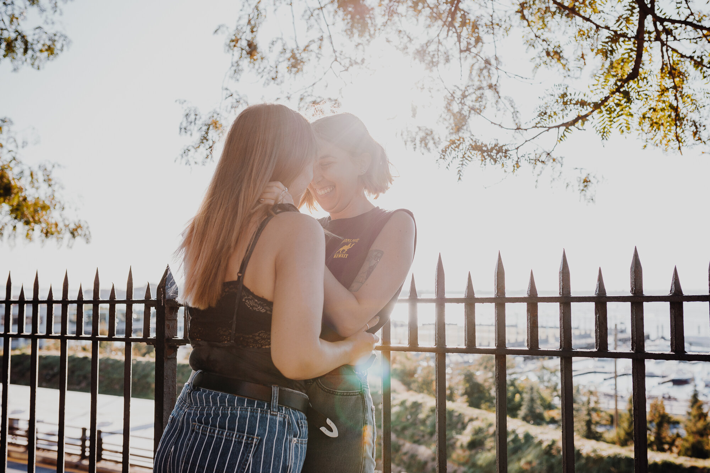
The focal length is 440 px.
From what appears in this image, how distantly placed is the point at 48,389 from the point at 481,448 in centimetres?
2297

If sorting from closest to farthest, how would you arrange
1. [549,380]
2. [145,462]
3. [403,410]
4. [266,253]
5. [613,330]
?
[266,253] → [145,462] → [403,410] → [549,380] → [613,330]

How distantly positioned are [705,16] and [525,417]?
76.6 feet

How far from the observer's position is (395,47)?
411 centimetres

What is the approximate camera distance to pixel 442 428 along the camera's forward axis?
267cm

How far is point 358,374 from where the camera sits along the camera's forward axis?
1.64 m

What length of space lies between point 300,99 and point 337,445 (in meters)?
3.14

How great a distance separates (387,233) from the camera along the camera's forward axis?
5.86 feet

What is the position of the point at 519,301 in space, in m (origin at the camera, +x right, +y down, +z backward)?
(0.99, 0.39, -2.63)

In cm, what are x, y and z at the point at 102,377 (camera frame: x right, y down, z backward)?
(-1478, 821, -2573)

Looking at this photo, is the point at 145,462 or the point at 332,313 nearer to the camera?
the point at 332,313

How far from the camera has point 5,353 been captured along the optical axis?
405cm

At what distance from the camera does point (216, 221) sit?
4.24ft

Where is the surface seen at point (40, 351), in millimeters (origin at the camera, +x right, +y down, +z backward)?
(-20173, 7404, -28266)

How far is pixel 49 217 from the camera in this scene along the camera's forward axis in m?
7.54

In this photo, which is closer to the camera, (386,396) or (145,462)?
(386,396)

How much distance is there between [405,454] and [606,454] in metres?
7.47

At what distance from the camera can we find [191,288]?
4.26 ft

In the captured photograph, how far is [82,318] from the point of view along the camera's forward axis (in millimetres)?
3498

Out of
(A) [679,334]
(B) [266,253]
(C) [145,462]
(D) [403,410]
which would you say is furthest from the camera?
(D) [403,410]

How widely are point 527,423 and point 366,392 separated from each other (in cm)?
2317

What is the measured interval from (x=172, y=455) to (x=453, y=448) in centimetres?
1941

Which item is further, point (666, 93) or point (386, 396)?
point (666, 93)
